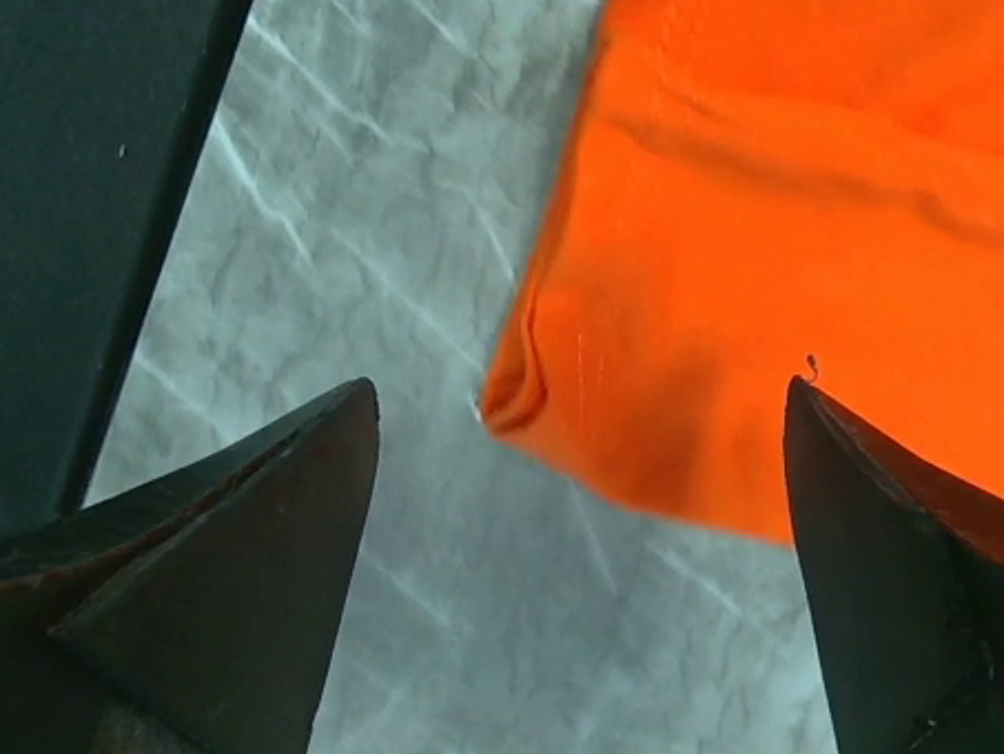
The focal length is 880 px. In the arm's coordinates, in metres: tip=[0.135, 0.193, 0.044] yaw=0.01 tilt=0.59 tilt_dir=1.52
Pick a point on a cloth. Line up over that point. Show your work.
Cloth: pixel (936, 138)
Going straight down, the gripper lands at: (576, 352)
Error right in the image ≈ 0.071 m
Error up in the image ≈ 0.040 m
Image right, in the arm's axes = (cos(yaw), sin(yaw)) = (cos(0.01), sin(0.01)) = (1.000, 0.010)
Image up, in the arm's axes = (-sin(yaw), cos(yaw)) = (-0.010, 1.000)
Move = error right × image right + error up × image up = 0.071 × (1.000, 0.010) + 0.040 × (-0.010, 1.000) = (0.071, 0.041) m
Goal = tip + move = (0.135, 0.193) + (0.071, 0.041) = (0.206, 0.234) m
Distance to move = √(0.071² + 0.041²) = 0.082 m
Lined up already (within 0.02 m)? 0.082 ≥ 0.02, so no
